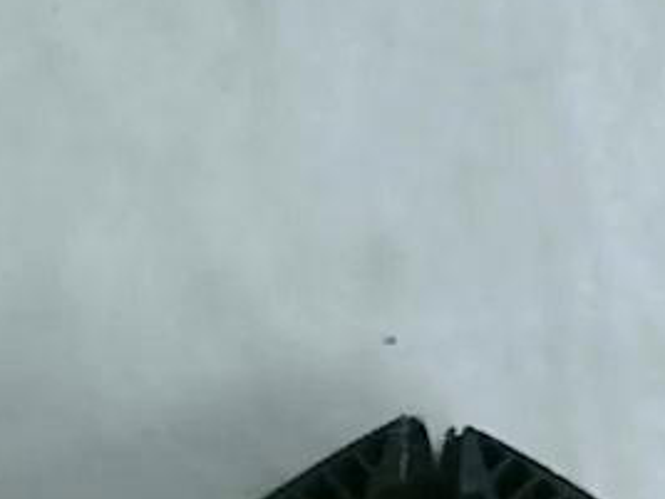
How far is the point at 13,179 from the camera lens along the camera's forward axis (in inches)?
5.15

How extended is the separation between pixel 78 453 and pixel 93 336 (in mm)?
13

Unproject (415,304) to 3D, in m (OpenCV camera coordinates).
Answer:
(0.010, 0.006, 0.132)

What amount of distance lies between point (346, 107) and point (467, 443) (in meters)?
0.042

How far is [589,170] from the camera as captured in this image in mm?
134

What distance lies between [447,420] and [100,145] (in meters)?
0.050

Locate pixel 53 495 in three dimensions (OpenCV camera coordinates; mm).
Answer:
(-30, 27, 129)

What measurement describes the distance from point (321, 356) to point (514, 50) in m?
0.043

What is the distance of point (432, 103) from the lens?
0.134 metres

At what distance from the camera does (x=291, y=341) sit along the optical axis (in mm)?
131

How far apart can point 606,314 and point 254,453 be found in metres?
0.045

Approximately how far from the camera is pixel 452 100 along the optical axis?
0.134 meters

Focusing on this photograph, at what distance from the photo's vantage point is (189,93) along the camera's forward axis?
132mm

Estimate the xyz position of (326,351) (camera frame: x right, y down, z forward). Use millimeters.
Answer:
(-1, 12, 131)

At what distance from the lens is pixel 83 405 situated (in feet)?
0.425

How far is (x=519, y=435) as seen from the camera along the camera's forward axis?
131 millimetres

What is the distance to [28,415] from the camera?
0.129 meters

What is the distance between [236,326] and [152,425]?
0.014 m
